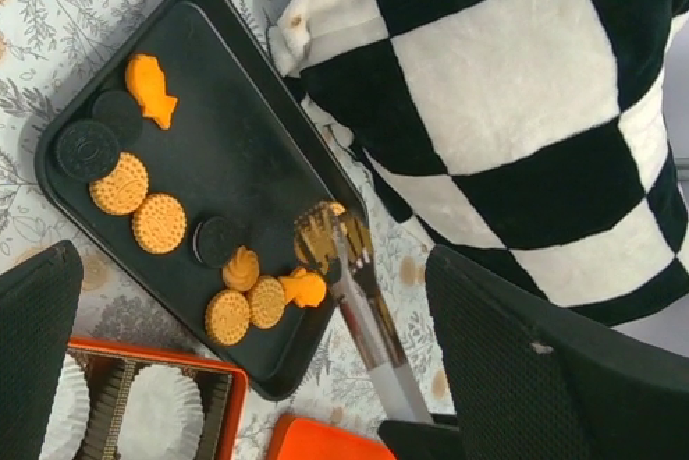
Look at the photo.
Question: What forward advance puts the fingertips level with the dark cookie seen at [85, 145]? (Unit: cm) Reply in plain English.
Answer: The axial distance from the jaws to the dark cookie seen at [85, 145] is 20.8 centimetres.

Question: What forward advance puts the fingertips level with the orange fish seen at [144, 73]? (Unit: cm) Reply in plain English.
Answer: The axial distance from the jaws to the orange fish seen at [144, 73] is 28.0 centimetres.

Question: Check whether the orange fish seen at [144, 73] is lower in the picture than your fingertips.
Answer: No.

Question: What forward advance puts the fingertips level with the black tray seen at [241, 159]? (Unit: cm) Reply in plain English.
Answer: The axial distance from the jaws to the black tray seen at [241, 159] is 29.0 centimetres.

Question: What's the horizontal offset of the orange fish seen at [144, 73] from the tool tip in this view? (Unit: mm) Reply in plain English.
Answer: The side offset from the fingertips to the orange fish seen at [144, 73] works out to 91 millimetres left.

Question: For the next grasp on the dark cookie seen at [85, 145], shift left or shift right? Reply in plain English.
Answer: Relative to my fingers, the dark cookie seen at [85, 145] is on my left.

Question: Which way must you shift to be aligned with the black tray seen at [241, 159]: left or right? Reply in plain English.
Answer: Aligning the TCP with the black tray seen at [241, 159] requires a shift to the left.

